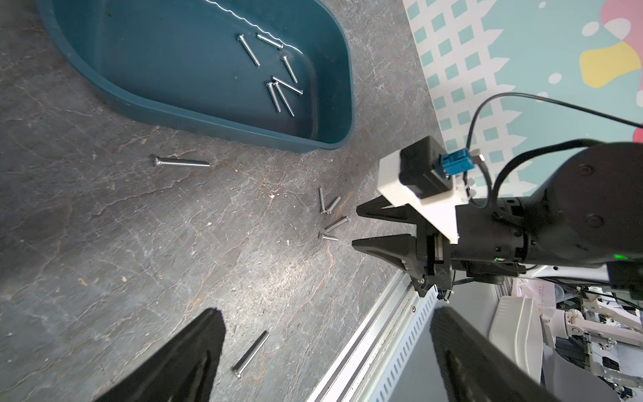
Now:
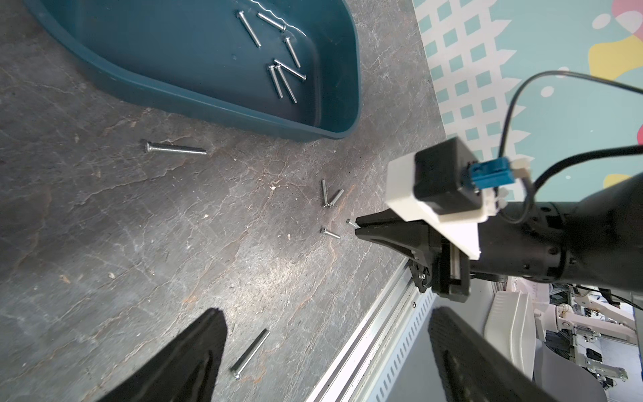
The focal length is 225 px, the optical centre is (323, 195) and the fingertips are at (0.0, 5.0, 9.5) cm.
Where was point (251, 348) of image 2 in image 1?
[251, 349]
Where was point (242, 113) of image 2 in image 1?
[243, 130]
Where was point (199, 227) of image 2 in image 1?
[203, 234]
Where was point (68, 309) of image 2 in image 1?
[85, 310]
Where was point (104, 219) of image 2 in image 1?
[117, 227]
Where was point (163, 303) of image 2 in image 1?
[169, 305]
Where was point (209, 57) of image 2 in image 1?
[212, 77]
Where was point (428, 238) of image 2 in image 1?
[415, 248]
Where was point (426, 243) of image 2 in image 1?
[414, 252]
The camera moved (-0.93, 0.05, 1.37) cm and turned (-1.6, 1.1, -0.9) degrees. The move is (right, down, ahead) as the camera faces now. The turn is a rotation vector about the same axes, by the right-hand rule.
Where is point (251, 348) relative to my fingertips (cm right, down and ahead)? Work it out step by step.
Match in image 1: (251, 349)
Lens distortion: small
Without the rotation = (251, 349) rotated by (1.6, -1.1, 0.9) degrees = (245, 340)
Disparity in y = 340 - 348 = -8 px, too small to triangulate
Estimated depth ≈ 21.3 cm
Right of the camera ≈ -6.9 cm
Down from the camera ≈ 13.6 cm
From the fingertips = (right, down, depth) - fingertips = (-6.9, 13.6, 21.3) - (0.0, 5.0, 9.5) = (-6.9, 8.6, 11.8) cm
Between the fingers? no
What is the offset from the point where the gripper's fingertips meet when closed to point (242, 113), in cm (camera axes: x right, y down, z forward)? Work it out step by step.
Match in image 1: (243, 130)
Lens distortion: small
Without the rotation = (243, 130) rotated by (1.6, -1.1, 0.9) degrees = (238, 121)
Disparity in y = 121 - 113 = 8 px, too small to triangulate
Estimated depth ≈ 16.1 cm
Right of the camera ≈ -5.8 cm
Down from the camera ≈ -5.5 cm
From the fingertips = (right, down, depth) - fingertips = (-5.8, -5.5, 16.1) - (0.0, 5.0, 9.5) = (-5.8, -10.5, 6.6) cm
Between the fingers? no
